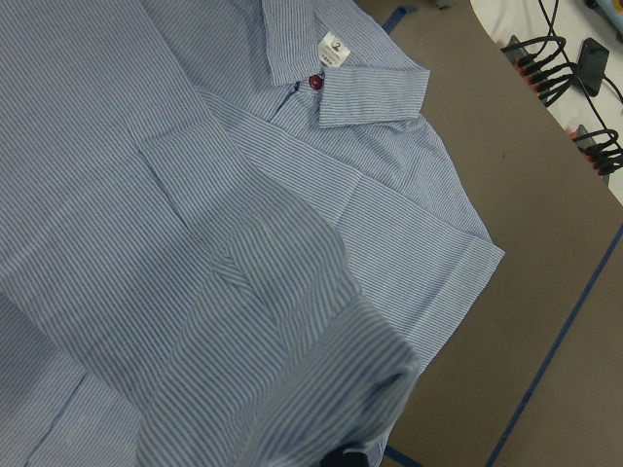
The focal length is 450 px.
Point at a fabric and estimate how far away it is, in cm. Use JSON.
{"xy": [191, 282], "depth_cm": 34.3}
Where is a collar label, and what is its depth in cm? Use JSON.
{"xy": [334, 53], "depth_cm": 38.8}
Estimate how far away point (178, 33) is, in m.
0.337
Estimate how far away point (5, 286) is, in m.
0.304
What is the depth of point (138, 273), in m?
0.337
